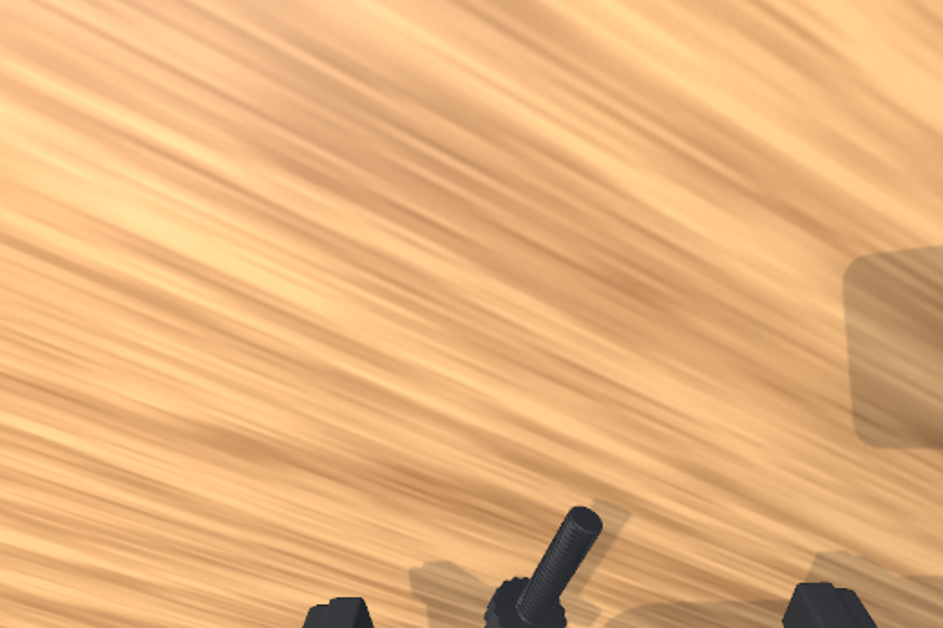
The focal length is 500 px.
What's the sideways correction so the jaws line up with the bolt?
Left 1.3 centimetres
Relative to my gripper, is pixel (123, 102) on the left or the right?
Left
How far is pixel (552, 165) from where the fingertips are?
10.8 centimetres
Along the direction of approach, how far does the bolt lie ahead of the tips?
0.7 centimetres
